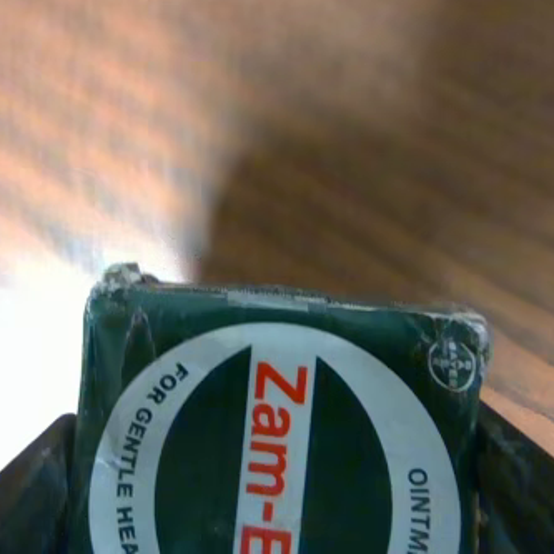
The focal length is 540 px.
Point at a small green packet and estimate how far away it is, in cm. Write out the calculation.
Position in the image: (278, 410)
Edges: (78, 407), (475, 437)
Apparent size = sqrt((475 - 78)**2 + (437 - 407)**2) = 398 px
Physical size ~ 5.7 cm
Distance = focal length * physical size / apparent size = 540 * 5.7 / 398 = 7.7 cm
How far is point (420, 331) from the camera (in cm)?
7.6
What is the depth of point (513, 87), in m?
0.13
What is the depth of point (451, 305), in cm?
13.9
